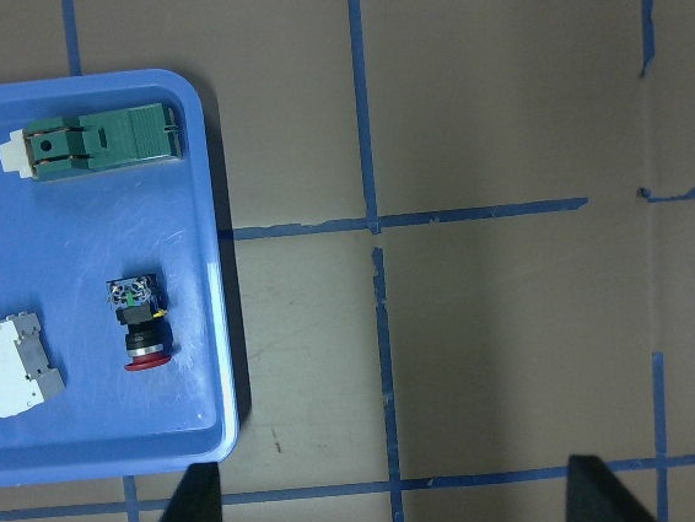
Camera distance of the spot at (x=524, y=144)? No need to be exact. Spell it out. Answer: nineteen inches
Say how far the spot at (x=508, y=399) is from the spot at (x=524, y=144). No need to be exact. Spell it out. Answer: nine inches
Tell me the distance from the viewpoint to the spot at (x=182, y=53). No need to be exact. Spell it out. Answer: nineteen inches
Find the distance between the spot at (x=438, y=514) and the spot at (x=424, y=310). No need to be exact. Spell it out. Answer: seven inches
